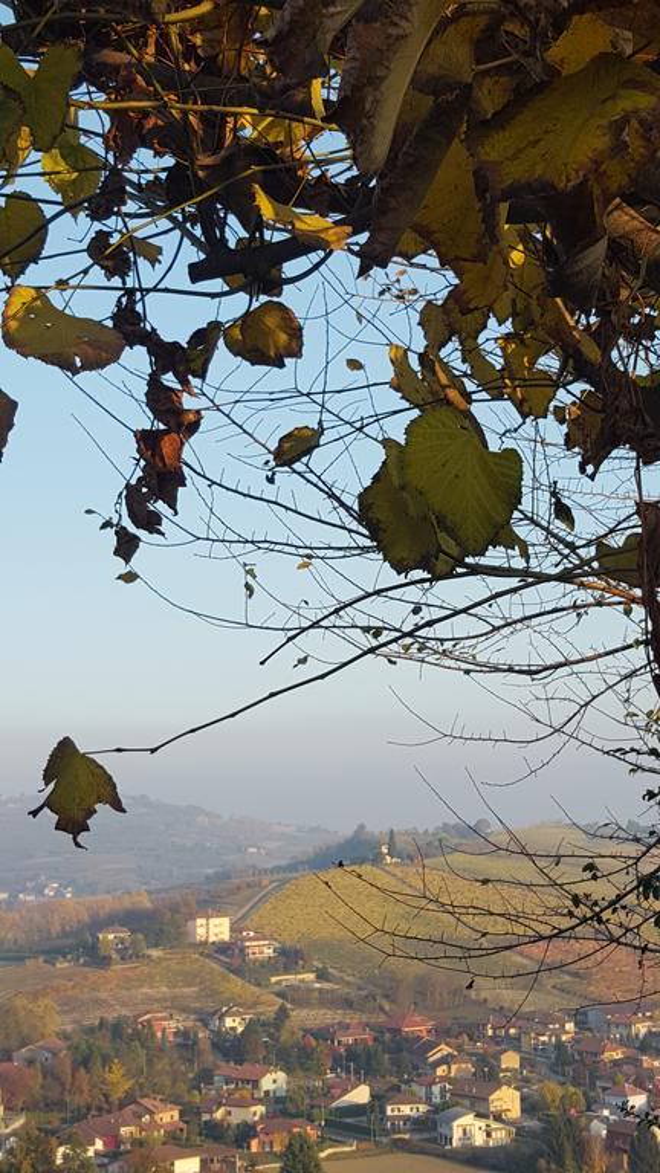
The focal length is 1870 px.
1. Looking at the picture, what's the actual width of the curled dry leaf @ (77,788)?
around 0.09m
2. From the camera's point of view, is the curled dry leaf @ (77,788) or the yellow leaf @ (451,213) farther away?
the curled dry leaf
